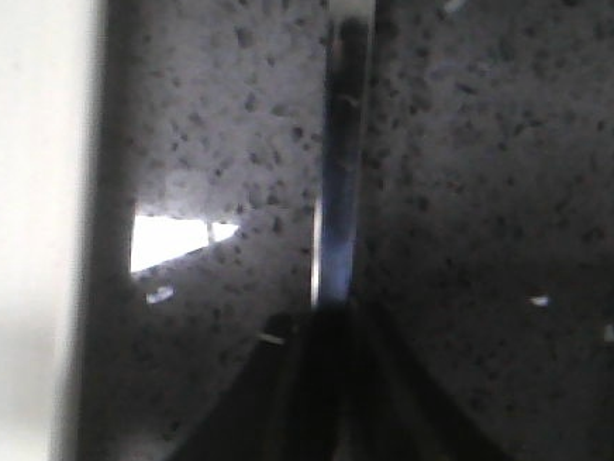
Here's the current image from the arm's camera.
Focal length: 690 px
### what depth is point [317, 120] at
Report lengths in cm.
12.0 cm

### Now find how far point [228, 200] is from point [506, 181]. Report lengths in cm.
4.9 cm

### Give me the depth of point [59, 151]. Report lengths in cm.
12.0 cm

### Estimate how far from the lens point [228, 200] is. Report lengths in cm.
12.3 cm

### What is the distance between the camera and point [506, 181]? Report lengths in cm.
12.2 cm

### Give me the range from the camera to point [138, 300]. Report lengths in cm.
12.7 cm

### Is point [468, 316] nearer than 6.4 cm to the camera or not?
No

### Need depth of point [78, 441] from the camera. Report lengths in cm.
13.2 cm

